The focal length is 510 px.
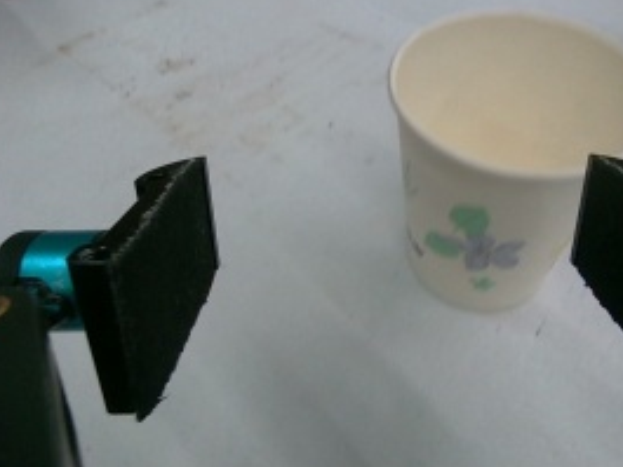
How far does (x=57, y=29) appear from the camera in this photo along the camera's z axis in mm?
328

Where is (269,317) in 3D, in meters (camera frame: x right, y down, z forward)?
(-0.015, 0.030, 0.188)

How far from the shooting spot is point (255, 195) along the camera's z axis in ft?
0.737

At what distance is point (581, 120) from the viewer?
15.5 centimetres

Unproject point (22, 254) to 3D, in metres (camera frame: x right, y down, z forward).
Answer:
(-0.046, 0.003, 0.086)

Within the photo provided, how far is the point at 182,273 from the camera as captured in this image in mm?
92

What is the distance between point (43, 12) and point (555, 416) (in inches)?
14.72

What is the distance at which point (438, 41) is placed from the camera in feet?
0.502

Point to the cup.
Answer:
(516, 158)

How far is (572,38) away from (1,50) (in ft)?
1.046

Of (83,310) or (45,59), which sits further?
(45,59)

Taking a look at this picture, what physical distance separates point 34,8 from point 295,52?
189mm

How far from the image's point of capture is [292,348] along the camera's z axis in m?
0.180

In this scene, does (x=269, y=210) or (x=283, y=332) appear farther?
(x=269, y=210)

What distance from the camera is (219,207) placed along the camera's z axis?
0.731 ft

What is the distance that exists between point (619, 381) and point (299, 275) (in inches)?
4.57

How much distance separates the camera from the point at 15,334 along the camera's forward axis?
2.55 inches

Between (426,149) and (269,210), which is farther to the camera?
(269,210)
